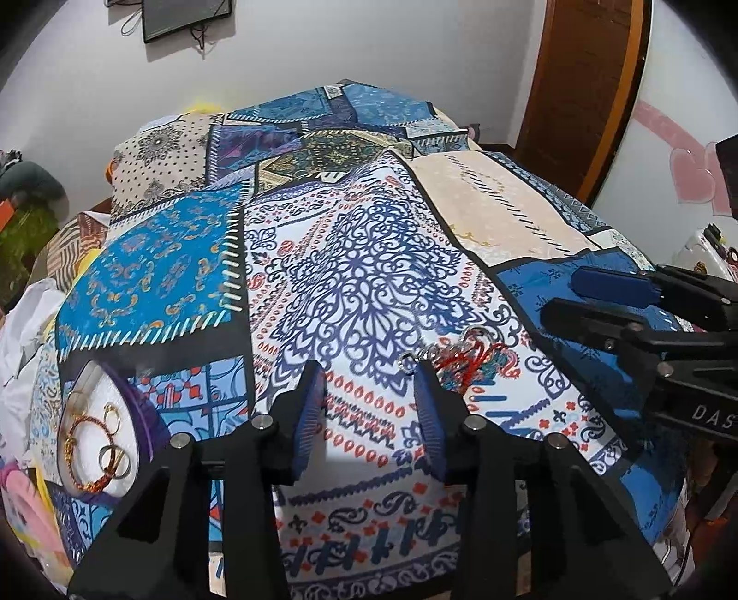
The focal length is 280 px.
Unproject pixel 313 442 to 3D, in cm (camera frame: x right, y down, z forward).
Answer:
(-2.3, 5.8, 10.3)

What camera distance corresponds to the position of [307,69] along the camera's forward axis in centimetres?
99.6

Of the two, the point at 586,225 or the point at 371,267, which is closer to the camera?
the point at 371,267

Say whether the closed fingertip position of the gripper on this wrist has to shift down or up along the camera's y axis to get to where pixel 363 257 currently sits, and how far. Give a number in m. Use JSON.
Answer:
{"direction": "up", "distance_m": 0.057}

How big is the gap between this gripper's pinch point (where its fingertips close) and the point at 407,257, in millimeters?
68

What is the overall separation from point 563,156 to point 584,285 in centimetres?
182.6

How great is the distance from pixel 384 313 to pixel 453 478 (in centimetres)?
8.8

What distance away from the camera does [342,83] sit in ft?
2.021

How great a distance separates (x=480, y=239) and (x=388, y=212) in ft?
0.236

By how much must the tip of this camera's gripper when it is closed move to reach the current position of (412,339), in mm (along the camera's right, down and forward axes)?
(20, -15, 2)

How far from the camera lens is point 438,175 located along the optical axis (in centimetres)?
26.9

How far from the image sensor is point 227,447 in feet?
0.206

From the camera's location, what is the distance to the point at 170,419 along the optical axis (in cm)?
13.2

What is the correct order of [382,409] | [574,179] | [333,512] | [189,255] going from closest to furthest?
[333,512]
[382,409]
[189,255]
[574,179]

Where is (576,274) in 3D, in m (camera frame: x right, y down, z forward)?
(0.122, -0.014, 0.134)

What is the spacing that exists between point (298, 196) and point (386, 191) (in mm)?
101

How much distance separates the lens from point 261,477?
0.055 m

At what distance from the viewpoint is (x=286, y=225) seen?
0.238 metres

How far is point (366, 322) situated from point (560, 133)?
6.402ft

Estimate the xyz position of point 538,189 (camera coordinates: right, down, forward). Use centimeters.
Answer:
(20.2, -13.0, 28.0)

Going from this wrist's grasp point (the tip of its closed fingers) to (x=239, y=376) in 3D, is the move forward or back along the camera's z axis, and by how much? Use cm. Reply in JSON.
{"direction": "forward", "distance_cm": 2.5}

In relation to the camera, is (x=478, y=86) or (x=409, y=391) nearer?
(x=409, y=391)

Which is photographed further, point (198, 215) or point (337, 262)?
point (198, 215)

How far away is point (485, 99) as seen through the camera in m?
1.441

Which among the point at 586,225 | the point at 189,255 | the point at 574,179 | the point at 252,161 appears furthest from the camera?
the point at 574,179

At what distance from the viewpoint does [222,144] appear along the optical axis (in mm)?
444

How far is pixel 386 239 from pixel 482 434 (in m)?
0.126
